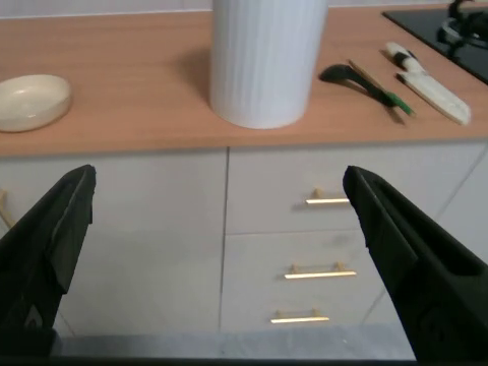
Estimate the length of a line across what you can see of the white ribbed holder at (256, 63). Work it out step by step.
Real span ≈ 11.9 cm
Opposite edges: (210, 62), (315, 65)
Span in the image = √((315 - 210)² + (65 - 62)²) = 105 px
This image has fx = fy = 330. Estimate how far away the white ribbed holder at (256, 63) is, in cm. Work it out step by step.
Distance = focal length × real span / span in the image = 330 × 11.9 / 105 = 37.4 cm
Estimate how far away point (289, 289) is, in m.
0.68
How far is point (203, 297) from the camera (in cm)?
69.5
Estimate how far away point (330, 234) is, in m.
0.56
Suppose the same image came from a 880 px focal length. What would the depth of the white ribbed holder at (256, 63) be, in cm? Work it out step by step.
Distance = focal length × real span / span in the image = 880 × 11.9 / 105 = 99.7 cm
